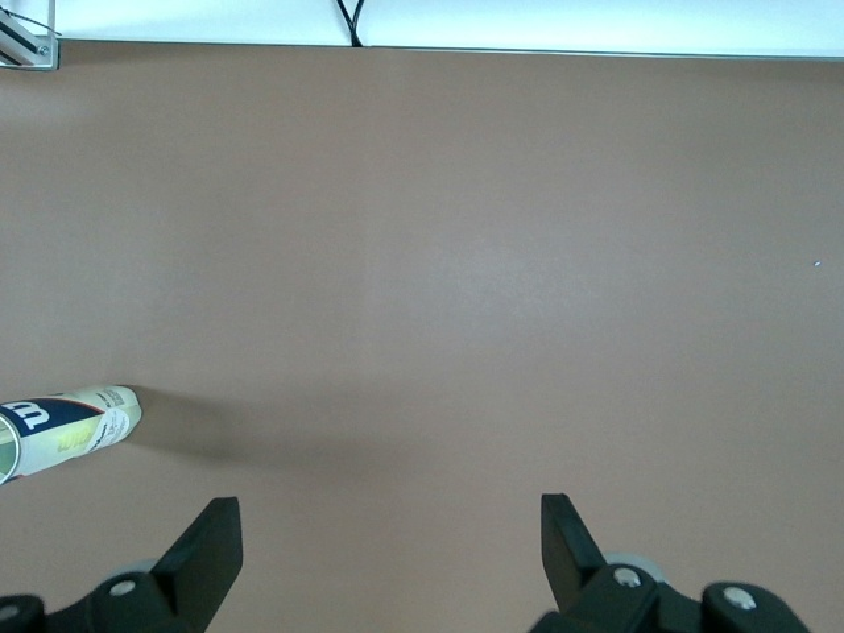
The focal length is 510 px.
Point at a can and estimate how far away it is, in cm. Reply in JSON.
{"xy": [66, 427], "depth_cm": 51.8}
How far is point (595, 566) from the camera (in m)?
0.113
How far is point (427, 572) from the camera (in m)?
0.648
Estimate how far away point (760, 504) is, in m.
0.649
